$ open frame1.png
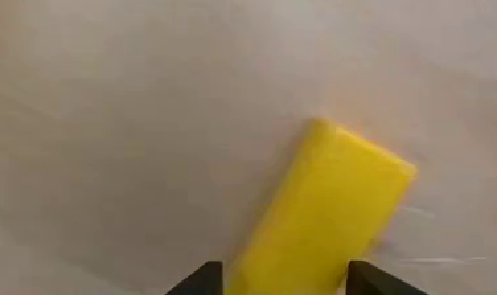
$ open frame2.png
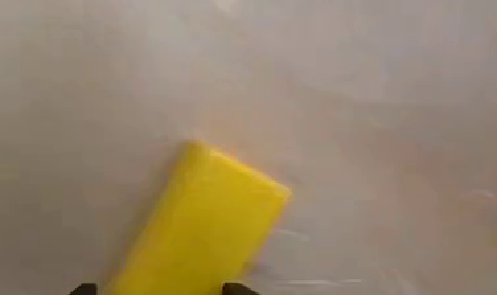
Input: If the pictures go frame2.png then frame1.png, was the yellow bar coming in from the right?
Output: no
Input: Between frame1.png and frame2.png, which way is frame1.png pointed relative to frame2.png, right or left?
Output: left
